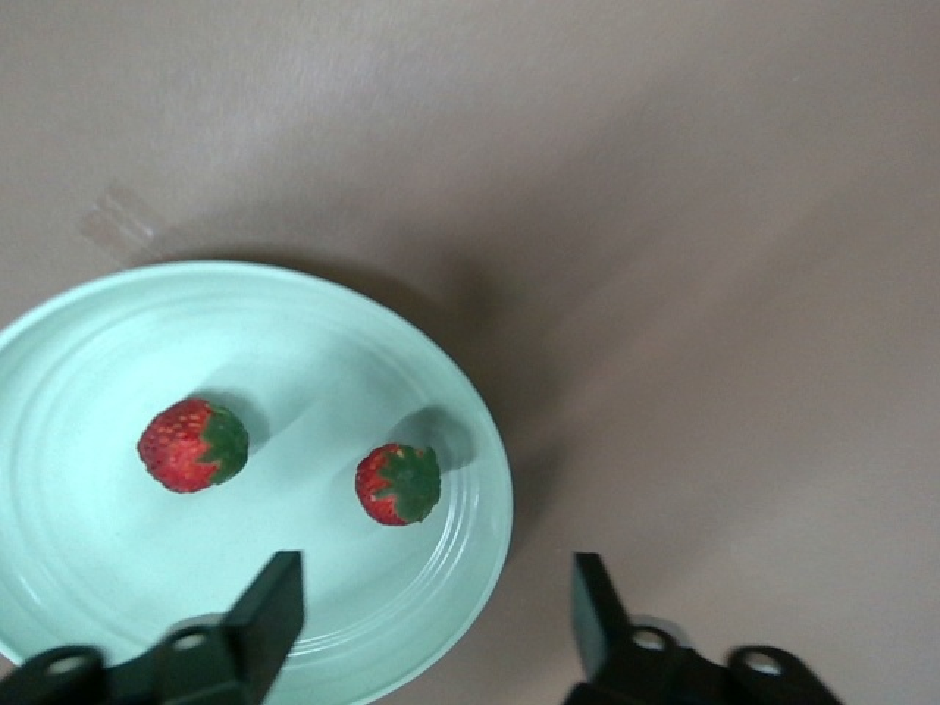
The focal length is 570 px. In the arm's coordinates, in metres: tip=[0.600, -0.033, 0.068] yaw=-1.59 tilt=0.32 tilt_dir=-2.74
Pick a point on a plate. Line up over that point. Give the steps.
Plate: at (88, 589)
Spot straight below the gripper: (429, 485)
Gap right in the image ≈ -0.133 m
Gap up in the image ≈ -0.044 m
Image right, in the arm's axes = (cos(yaw), sin(yaw)) = (cos(-1.59), sin(-1.59)) = (-0.019, -1.000)
Image up, in the arm's axes = (-sin(yaw), cos(yaw)) = (1.000, -0.019)
Move = gap right * image right + gap up * image up = -0.133 * (-0.019, -1.000) + (-0.044) * (1.000, -0.019) = (-0.041, 0.134) m
Goal = tip + move = (0.600, -0.033) + (-0.041, 0.134) = (0.559, 0.101) m
Distance to move = sqrt((-0.041)^2 + 0.134^2) = 0.140 m
Lined up already (within 0.02 m)? 0.140 >= 0.02, so no
